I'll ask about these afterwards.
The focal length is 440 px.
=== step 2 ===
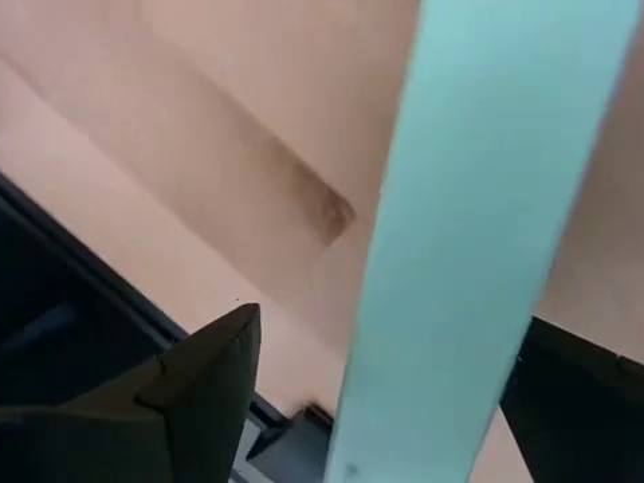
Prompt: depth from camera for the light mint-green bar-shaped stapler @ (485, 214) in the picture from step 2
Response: approximately 5.7 cm

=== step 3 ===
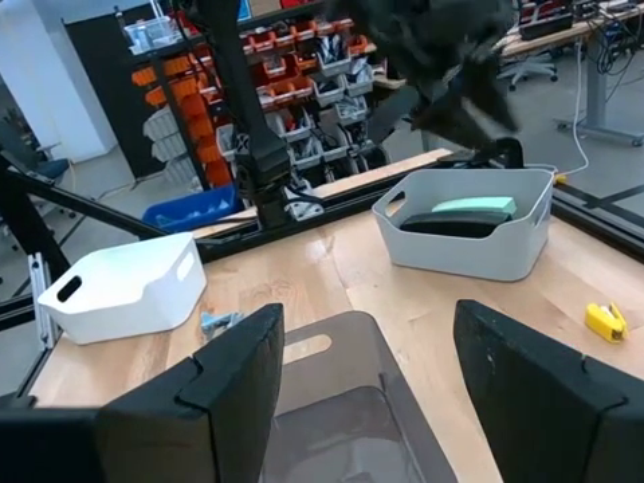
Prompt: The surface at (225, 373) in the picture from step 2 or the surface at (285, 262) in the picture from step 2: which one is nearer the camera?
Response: the surface at (225, 373) in the picture from step 2

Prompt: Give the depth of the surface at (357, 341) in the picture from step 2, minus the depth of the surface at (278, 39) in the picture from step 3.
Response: -211.0 cm

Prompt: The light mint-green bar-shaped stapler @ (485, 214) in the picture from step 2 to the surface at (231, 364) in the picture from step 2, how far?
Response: approximately 5.4 cm

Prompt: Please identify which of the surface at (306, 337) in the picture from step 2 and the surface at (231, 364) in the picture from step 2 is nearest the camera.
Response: the surface at (231, 364) in the picture from step 2

